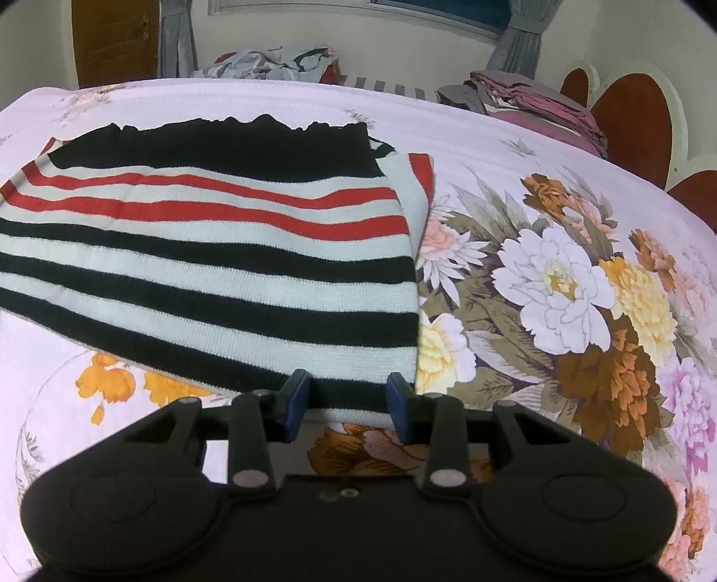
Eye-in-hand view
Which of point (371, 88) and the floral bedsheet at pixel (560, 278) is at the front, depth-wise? The floral bedsheet at pixel (560, 278)
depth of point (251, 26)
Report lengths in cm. 135.4 cm
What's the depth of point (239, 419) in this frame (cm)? 7.8 cm
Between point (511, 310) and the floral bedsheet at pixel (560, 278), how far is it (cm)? 7.3 cm
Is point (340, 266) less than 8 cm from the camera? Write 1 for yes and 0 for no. 0
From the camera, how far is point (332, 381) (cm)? 15.7 cm
